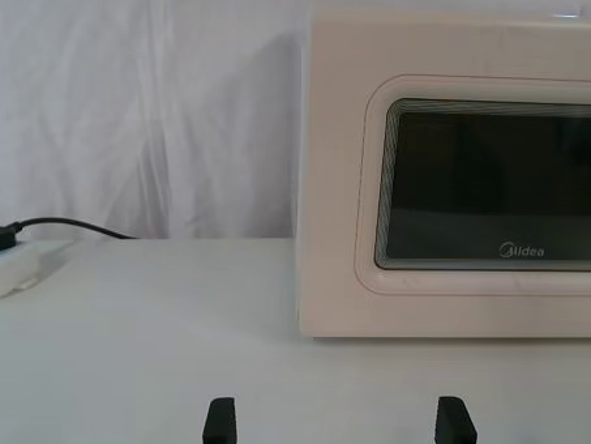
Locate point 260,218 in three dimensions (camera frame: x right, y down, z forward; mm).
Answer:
(-47, -4, 695)

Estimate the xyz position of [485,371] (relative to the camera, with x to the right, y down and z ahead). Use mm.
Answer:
(146, 115, 390)

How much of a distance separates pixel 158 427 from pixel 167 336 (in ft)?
0.361

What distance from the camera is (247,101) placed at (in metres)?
0.644

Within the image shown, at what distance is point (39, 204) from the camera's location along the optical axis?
0.670m

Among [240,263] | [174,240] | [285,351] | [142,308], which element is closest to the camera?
[285,351]

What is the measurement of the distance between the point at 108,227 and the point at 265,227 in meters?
0.205

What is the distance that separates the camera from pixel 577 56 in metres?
0.336

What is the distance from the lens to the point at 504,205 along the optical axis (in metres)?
0.383

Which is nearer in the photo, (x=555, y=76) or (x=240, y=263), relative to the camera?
(x=555, y=76)

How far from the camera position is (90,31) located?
1.999ft

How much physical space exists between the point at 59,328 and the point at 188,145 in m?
0.295

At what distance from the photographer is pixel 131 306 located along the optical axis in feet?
1.565

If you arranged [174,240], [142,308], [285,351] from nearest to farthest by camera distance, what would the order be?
[285,351]
[142,308]
[174,240]

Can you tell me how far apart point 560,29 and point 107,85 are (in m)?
0.497

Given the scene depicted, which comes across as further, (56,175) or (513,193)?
(56,175)

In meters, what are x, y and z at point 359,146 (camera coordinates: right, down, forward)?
(0.044, -0.052, 0.358)

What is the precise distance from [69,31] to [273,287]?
384 millimetres

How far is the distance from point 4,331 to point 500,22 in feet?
1.454

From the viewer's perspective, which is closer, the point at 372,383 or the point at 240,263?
the point at 372,383

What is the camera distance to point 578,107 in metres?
0.352

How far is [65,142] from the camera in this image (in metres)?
0.647

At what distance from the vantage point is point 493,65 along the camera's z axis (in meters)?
0.337
